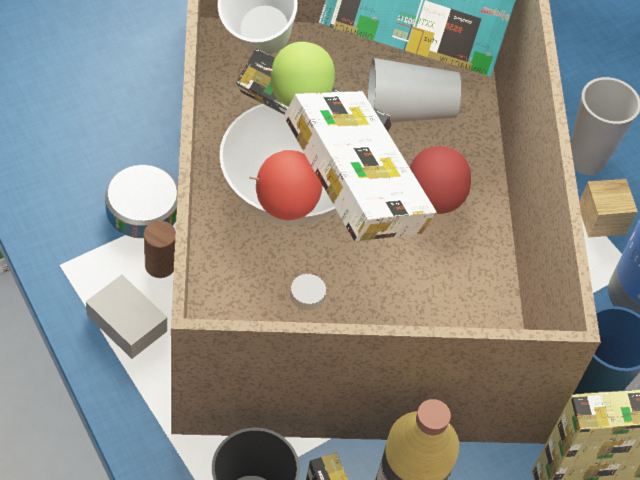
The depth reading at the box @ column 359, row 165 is 1.42 metres.
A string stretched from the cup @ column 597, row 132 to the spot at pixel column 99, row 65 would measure 0.61 metres.
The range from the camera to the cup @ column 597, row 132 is 1.58 metres.
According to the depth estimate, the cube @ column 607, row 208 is 1.57 metres from the camera.
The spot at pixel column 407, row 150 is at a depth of 1.65 metres.
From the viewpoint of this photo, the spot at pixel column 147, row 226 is 1.48 metres away.
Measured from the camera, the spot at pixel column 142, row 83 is 1.68 metres away.
